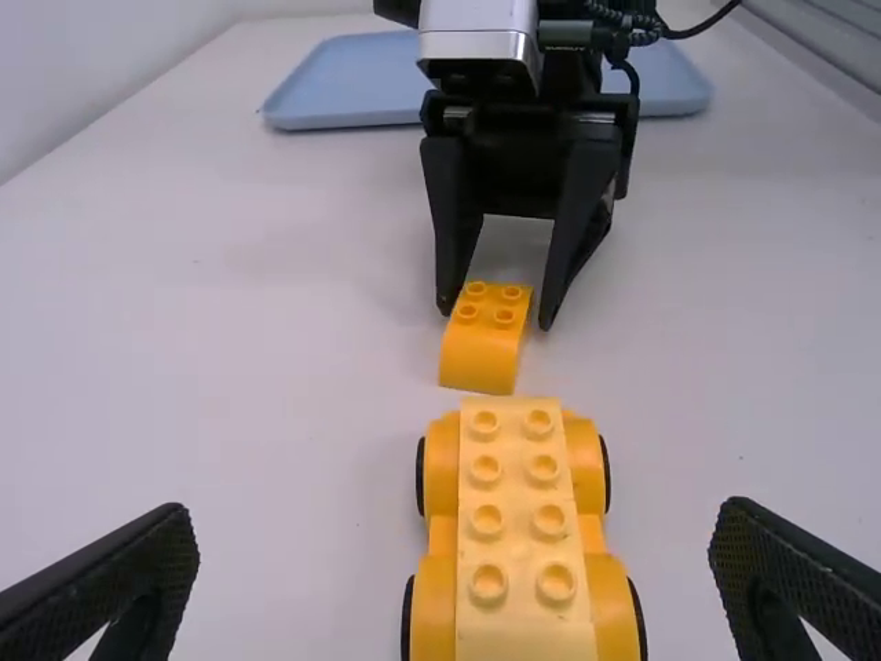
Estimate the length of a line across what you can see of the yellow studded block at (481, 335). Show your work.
True size ~ 3.2 cm
Edges: (447, 330), (522, 342)
Size in pixels = sqrt((522 - 447)**2 + (342 - 330)**2) = 76 px
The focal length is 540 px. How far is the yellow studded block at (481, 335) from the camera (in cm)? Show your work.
Distance from the camera = focal length * true size / size in pixels = 540 * 3.2 / 76 = 22.7 cm
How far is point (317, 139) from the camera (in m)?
0.439
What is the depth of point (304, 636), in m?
0.159
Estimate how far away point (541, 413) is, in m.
0.164
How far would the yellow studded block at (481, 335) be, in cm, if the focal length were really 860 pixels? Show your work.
Distance from the camera = focal length * true size / size in pixels = 860 * 3.2 / 76 = 36.2 cm
